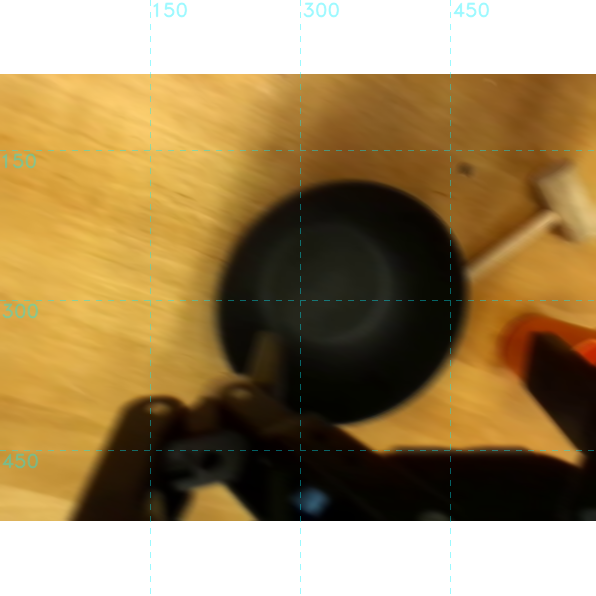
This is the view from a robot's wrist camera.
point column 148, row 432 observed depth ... 10.0 centimetres.
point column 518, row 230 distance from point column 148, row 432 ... 35.7 centimetres.
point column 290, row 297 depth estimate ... 35.5 centimetres.
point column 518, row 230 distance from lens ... 37.1 centimetres.
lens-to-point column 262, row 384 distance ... 12.5 centimetres.
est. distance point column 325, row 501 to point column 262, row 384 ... 4.7 centimetres.
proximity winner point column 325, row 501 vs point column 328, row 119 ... Point column 325, row 501.
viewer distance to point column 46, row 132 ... 30.9 centimetres.
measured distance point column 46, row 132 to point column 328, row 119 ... 18.9 centimetres.
